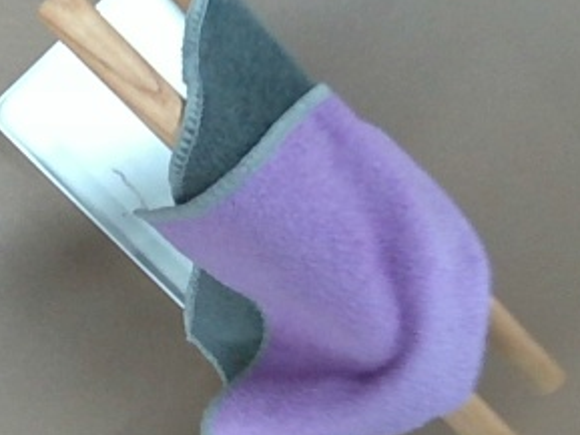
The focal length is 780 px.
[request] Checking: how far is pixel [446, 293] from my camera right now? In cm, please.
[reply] approx. 26.8 centimeters
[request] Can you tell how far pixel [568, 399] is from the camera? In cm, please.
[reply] approx. 45.3 centimeters
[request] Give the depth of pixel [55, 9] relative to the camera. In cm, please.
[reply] approx. 22.9 centimeters
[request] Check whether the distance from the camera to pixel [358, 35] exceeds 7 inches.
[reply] yep
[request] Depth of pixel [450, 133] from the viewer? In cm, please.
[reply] approx. 42.2 centimeters
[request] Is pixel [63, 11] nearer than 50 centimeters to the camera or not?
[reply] yep
